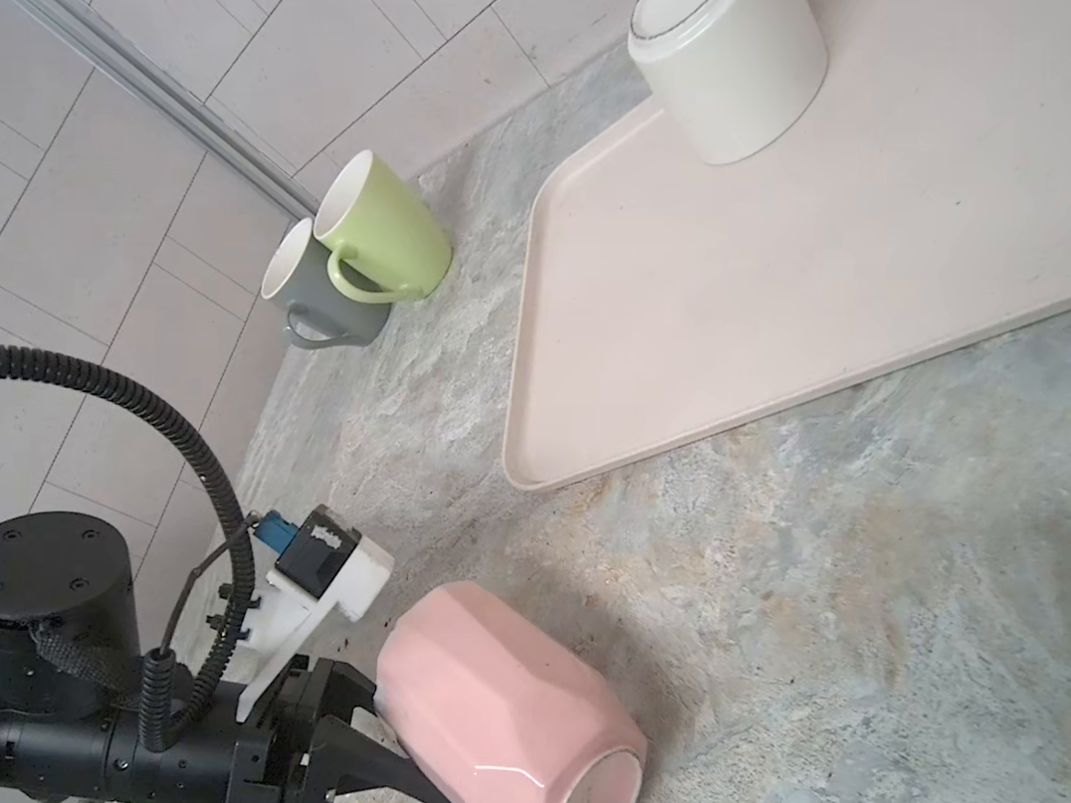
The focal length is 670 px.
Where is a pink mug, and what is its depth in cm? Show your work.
Position in the image: (520, 732)
Opposite edges: (431, 779), (590, 668)
Size in the image = sqrt((590 - 431)^2 + (779 - 668)^2) = 194 px
Physical size: about 8.2 cm
Distance from the camera = focal length * physical size / size in the image = 670 * 8.2 / 194 = 28.3 cm
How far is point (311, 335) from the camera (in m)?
0.73
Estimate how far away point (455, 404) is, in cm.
51.6
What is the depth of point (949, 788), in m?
0.22
